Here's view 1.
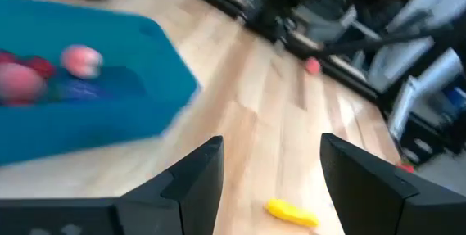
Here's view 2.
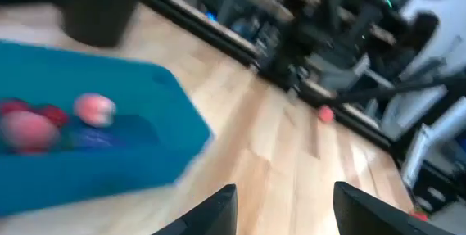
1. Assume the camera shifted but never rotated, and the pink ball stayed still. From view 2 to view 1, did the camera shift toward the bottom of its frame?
yes
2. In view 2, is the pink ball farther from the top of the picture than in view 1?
yes
